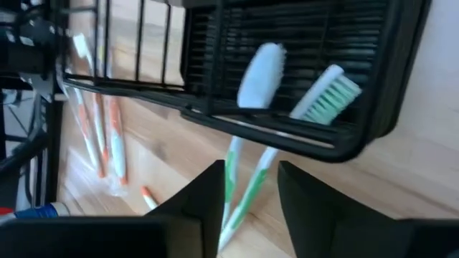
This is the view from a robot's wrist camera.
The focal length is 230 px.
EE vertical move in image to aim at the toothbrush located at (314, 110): Up.
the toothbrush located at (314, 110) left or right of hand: Right.
